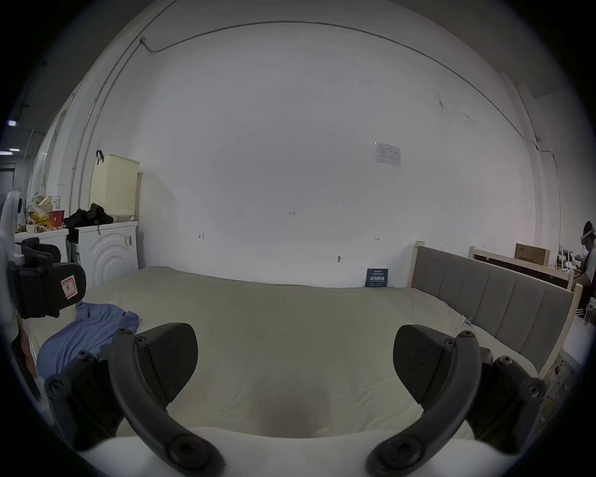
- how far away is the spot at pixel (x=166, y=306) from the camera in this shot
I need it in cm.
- 62.3 cm or so.
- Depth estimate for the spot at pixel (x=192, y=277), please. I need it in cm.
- I'd say 105.0 cm.
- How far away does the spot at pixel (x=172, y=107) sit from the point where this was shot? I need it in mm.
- Its depth is about 1014 mm.
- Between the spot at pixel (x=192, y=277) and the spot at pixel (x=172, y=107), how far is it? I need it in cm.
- 149.1 cm
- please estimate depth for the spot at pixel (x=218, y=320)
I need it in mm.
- Roughly 615 mm.
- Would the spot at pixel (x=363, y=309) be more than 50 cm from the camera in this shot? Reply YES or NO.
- YES
